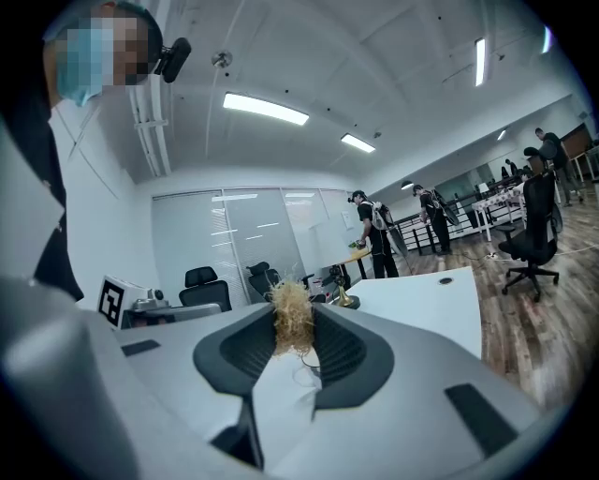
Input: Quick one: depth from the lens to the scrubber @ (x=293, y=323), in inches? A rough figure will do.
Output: about 4 in
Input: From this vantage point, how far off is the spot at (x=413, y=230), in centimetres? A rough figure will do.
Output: about 304 cm
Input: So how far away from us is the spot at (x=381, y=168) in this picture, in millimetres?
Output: about 3877 mm
